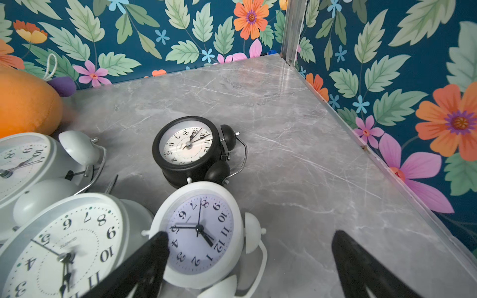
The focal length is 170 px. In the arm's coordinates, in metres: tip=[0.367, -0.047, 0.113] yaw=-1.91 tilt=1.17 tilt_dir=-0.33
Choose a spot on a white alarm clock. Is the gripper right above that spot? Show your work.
White alarm clock: at (67, 248)
Where the gripper would land: (249, 266)
Error right in the image ≈ -0.152 m
Error up in the image ≈ 0.005 m
Image right, in the arm's axes = (cos(yaw), sin(yaw)) = (cos(-1.91), sin(-1.91)) = (-0.333, -0.943)
Image up, in the arm's axes = (-sin(yaw), cos(yaw)) = (0.943, -0.333)
Move = error right × image right + error up × image up = -0.152 × (-0.333, -0.943) + 0.005 × (0.943, -0.333) = (0.055, 0.142) m
Goal = tip + move = (0.367, -0.047) + (0.055, 0.142) = (0.422, 0.095) m
Distance to move = √(0.055² + 0.142²) = 0.152 m
Lined up (within 0.02 m)? 0.152 ≥ 0.02, so no
